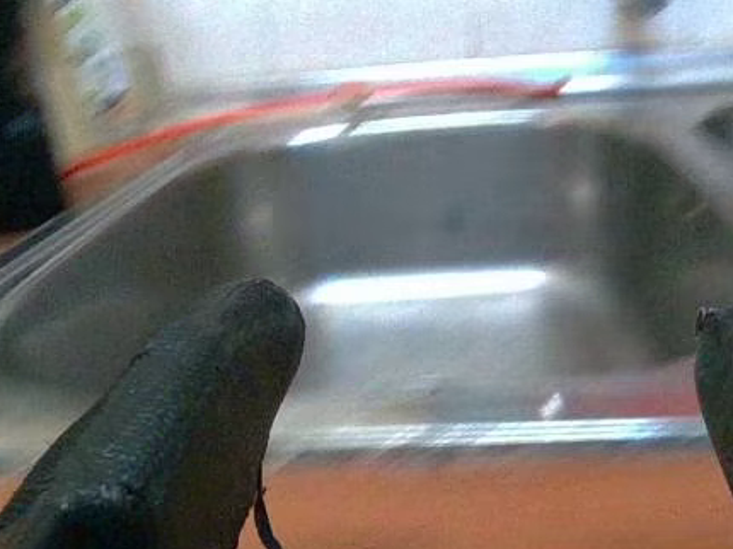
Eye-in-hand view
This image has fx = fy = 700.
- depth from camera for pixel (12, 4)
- 39.4 cm.
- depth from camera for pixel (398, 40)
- 61.1 cm.
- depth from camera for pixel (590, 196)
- 50.8 cm.
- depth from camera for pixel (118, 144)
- 55.1 cm.
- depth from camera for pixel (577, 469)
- 16.2 cm.
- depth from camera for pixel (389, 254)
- 57.9 cm.
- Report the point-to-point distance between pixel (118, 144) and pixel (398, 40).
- 24.9 cm.
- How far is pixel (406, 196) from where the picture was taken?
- 56.2 cm.
